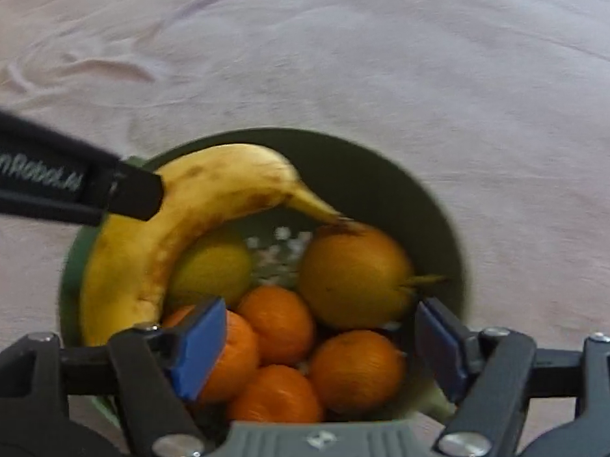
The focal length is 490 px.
The nearer to the camera, of the orange-yellow fruit near (281,318) and the green bowl near (353,177), is the orange-yellow fruit.
The yellow fruit near (353,274) measures 6.1 centimeters across.
The distance from the camera to the yellow fruit near (353,274) is 24.3 centimeters.
